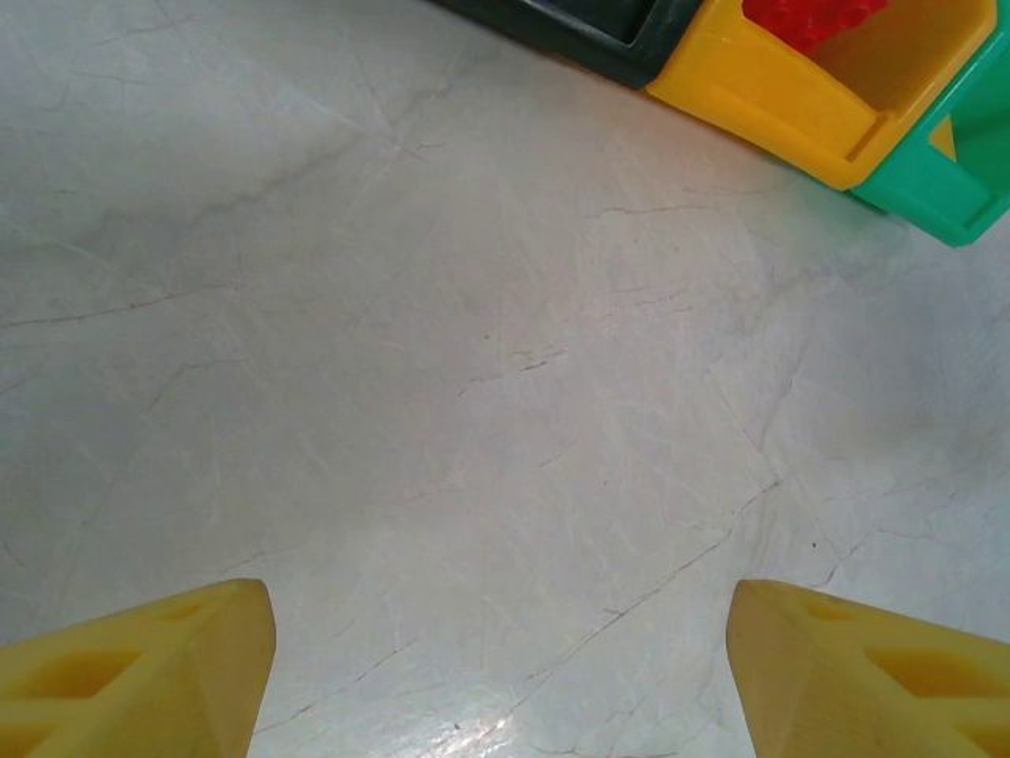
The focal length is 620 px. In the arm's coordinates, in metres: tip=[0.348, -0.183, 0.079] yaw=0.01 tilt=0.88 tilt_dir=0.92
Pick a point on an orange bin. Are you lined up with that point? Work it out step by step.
Orange bin: pixel (832, 109)
Spot straight below the gripper: (343, 579)
Gap right in the picture ~ 0.150 m
Gap up in the picture ~ 0.150 m
Picture right, in the arm's axes = (cos(yaw), sin(yaw)) = (cos(0.01), sin(0.01)) = (1.000, 0.010)
Picture up, in the arm's axes = (-sin(yaw), cos(yaw)) = (-0.010, 1.000)
Move = gap right * picture right + gap up * picture up = 0.150 * (1.000, 0.010) + 0.150 * (-0.010, 1.000) = (0.148, 0.151) m
Goal = tip + move = (0.348, -0.183) + (0.148, 0.151) = (0.496, -0.032) m
Distance to move = sqrt(0.148**2 + 0.151**2) = 0.211 m
Lined up (within 0.02 m)? 0.211 >= 0.02, so no
